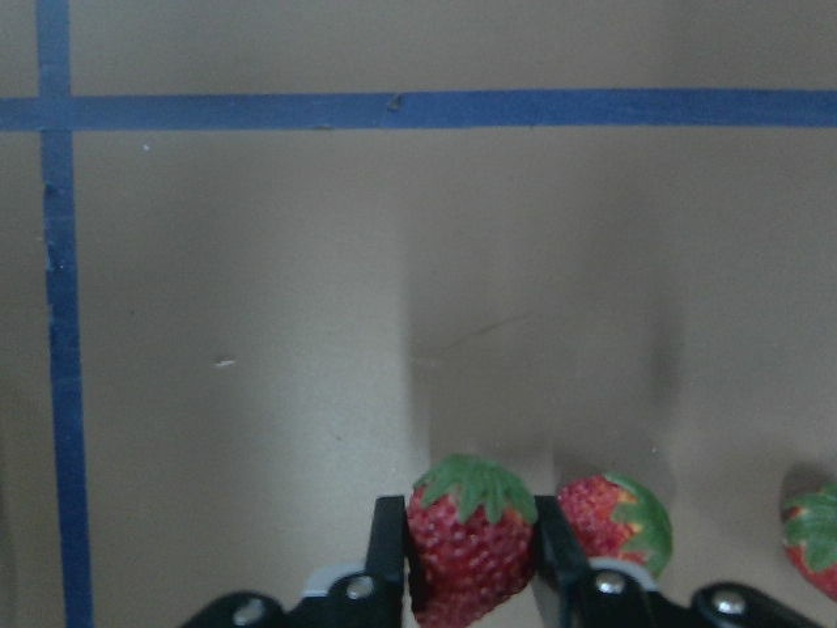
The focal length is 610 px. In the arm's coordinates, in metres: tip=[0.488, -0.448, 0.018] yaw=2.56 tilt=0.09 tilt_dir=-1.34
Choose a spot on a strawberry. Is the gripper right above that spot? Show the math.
Strawberry: at (472, 513)
Going straight down, the gripper lands at: (466, 534)
Offset right in the image ~ 0.002 m
Offset up in the image ~ 0.012 m
Image right, in the arm's axes = (cos(yaw), sin(yaw)) = (cos(2.56), sin(2.56)) = (-0.836, 0.549)
Image up, in the arm's axes = (-sin(yaw), cos(yaw)) = (-0.549, -0.836)
Move = offset right * image right + offset up * image up = 0.002 * (-0.836, 0.549) + 0.012 * (-0.549, -0.836) = (-0.008, -0.009) m
New position = tip + move = (0.488, -0.448) + (-0.008, -0.009) = (0.480, -0.457) m
Length of the move = sqrt((-0.008)**2 + (-0.009)**2) = 0.012 m
Lined up (within 0.02 m)? 0.012 < 0.02, so yes
